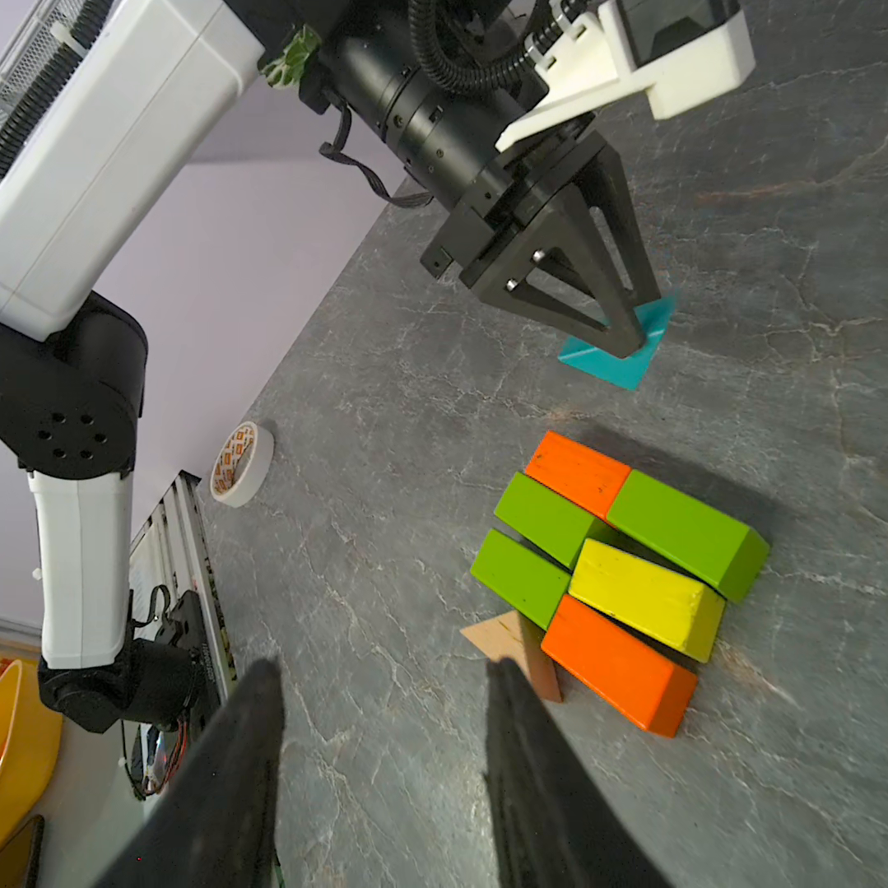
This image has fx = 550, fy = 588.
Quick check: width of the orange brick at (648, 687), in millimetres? 29 millimetres
